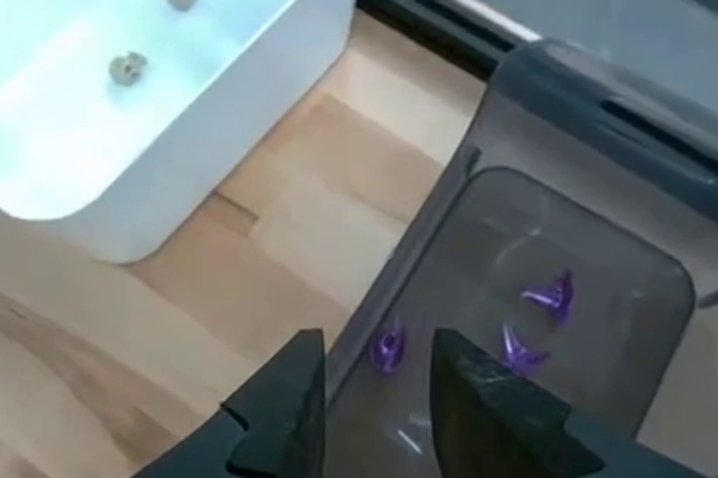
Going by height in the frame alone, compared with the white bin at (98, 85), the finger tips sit lower.
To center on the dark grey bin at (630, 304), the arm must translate right.
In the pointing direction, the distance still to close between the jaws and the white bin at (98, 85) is 22 cm.
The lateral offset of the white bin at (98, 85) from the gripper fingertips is 13 cm left.
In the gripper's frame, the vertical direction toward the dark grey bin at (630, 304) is down.
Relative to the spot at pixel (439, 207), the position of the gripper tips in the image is lower.
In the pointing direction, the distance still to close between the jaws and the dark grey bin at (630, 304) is 15 cm.
